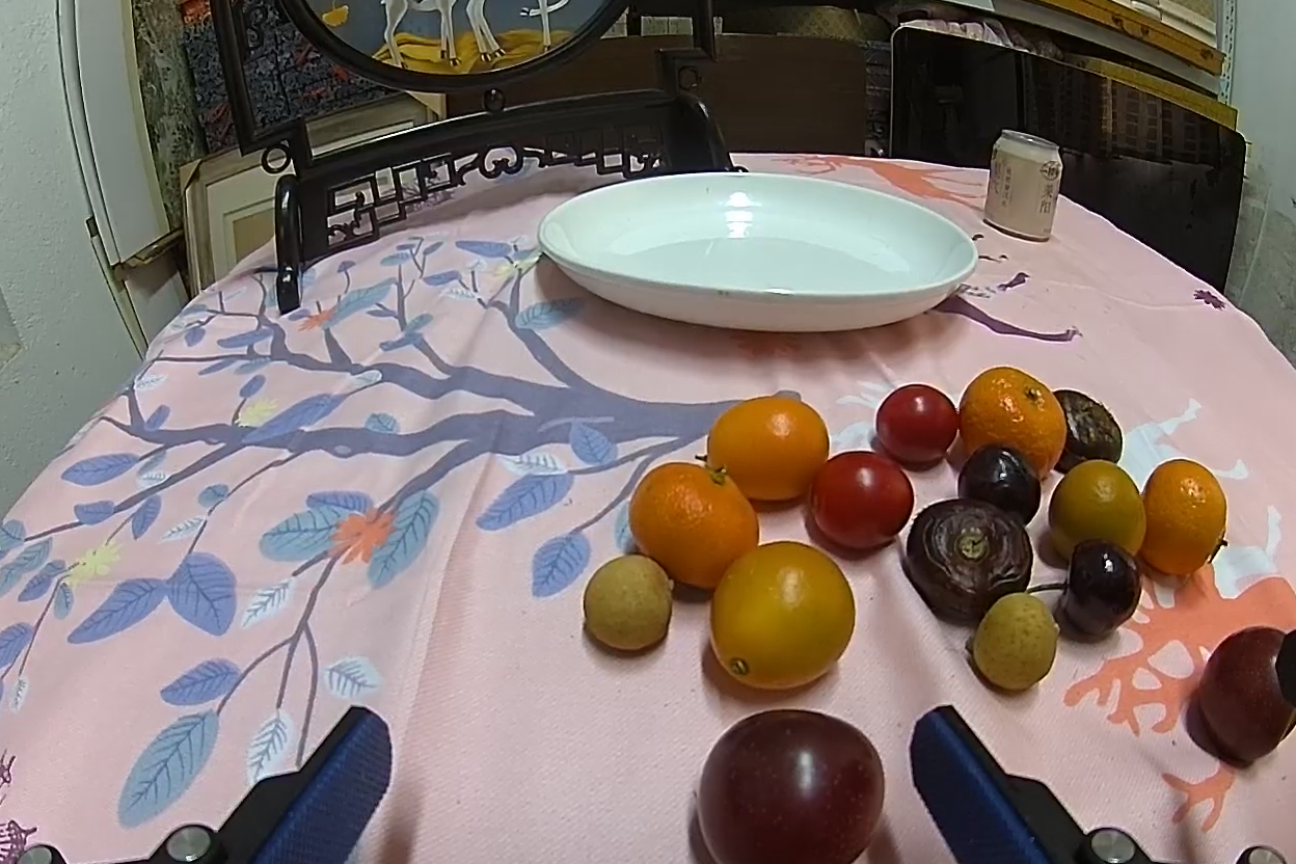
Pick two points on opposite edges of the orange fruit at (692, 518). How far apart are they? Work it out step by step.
True size ≈ 3.2 cm
Endpoints: (651, 559), (732, 480)
Size in pixels = √((732 − 651)² + (559 − 480)²) = 113 px
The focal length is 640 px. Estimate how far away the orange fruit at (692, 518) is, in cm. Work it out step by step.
Depth = focal length × true size ÷ size in pixels = 640 × 3.2 ÷ 113 = 18.1 cm
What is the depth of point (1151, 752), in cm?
13.1
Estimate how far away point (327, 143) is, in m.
0.995
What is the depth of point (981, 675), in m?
0.158
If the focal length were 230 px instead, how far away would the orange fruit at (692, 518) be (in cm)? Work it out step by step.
Depth = focal length × true size ÷ size in pixels = 230 × 3.2 ÷ 113 = 6.5 cm
